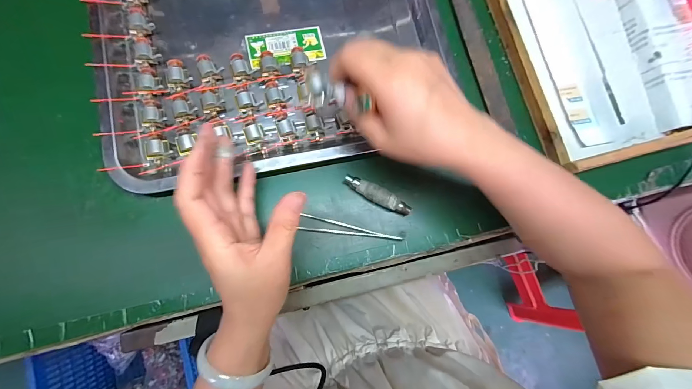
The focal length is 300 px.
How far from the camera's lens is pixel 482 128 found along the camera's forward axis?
0.209m

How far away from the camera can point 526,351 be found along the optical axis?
40.57 inches

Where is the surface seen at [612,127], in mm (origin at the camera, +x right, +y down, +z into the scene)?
(292, -74, 325)

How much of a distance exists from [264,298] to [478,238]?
0.218 m

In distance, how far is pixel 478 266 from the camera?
3.519 feet

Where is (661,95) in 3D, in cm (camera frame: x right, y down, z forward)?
(36.6, -11.5, 34.4)

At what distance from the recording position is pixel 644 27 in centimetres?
35.3

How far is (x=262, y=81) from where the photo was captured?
0.300 m

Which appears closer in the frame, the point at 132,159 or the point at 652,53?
the point at 132,159

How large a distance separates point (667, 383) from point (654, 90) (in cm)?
35.4

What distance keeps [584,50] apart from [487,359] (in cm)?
38.9

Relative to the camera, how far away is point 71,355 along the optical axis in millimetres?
773

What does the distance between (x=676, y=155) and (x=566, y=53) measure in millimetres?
170

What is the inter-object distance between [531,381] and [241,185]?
4.140ft

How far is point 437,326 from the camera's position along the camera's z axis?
397 millimetres

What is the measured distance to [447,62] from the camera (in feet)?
1.041

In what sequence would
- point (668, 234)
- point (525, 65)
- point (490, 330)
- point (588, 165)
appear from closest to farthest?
1. point (588, 165)
2. point (525, 65)
3. point (668, 234)
4. point (490, 330)

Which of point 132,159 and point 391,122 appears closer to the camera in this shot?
point 391,122

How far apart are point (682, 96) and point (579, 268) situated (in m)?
0.272

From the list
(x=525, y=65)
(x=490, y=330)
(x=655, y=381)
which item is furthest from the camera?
(x=490, y=330)

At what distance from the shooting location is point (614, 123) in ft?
1.059

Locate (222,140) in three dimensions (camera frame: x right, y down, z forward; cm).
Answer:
(-9.9, -4.3, 23.7)

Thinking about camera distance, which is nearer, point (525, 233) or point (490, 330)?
point (525, 233)
